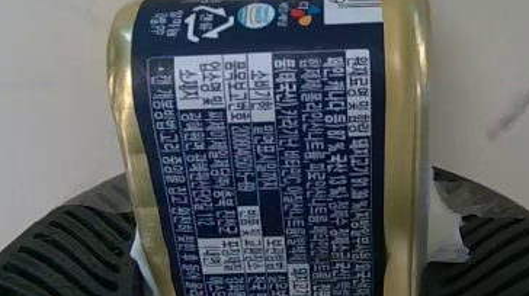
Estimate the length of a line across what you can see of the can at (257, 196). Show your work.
True size ≈ 4.5 cm
Edges: (132, 199), (427, 194)
Size in pixels = √((427 − 132)² + (199 − 194)²) = 295 px
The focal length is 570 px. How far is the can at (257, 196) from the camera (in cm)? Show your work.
Distance from the camera = focal length × true size / size in pixels = 570 × 4.5 / 295 = 8.7 cm
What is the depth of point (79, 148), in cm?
15.3
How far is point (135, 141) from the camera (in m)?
0.084
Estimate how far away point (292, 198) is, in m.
0.087
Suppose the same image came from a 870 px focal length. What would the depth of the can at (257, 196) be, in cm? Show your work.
Distance from the camera = focal length × true size / size in pixels = 870 × 4.5 / 295 = 13.3 cm
